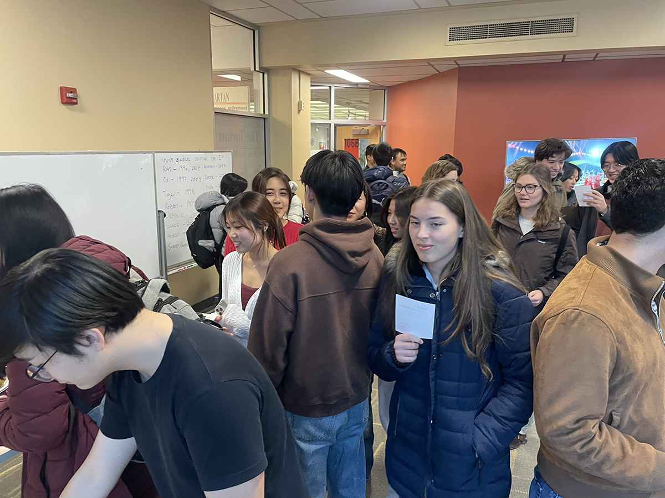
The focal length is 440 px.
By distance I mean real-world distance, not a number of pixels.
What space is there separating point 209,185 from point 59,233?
3.10 metres

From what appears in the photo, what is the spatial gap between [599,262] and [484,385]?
465 millimetres

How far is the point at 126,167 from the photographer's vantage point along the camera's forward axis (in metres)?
3.39

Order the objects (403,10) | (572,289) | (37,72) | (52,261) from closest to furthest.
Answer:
(52,261) < (572,289) < (37,72) < (403,10)

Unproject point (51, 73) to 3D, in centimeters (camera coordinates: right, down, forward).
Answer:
(-201, -125, 312)

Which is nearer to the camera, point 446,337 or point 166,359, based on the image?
point 166,359

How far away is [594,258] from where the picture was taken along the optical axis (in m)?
1.07

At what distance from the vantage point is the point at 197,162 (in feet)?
13.9

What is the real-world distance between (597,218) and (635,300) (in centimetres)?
195

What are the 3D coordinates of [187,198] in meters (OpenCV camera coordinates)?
(-1.36, -0.47, 4.09)

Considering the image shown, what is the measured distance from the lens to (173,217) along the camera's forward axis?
155 inches

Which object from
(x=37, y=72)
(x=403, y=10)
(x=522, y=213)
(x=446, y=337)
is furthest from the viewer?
(x=403, y=10)

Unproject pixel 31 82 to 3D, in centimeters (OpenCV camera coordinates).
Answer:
(-206, -114, 300)

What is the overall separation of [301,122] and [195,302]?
9.85ft

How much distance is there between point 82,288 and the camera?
0.72 m

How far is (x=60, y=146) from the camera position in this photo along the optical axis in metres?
3.23

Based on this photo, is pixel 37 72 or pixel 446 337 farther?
pixel 37 72

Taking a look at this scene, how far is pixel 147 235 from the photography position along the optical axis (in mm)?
3629

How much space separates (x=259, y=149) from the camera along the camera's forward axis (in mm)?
6125

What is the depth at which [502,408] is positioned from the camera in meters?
1.22

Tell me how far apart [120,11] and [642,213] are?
13.4 ft

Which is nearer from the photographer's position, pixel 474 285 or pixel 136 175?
pixel 474 285

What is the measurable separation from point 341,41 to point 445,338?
16.3 ft
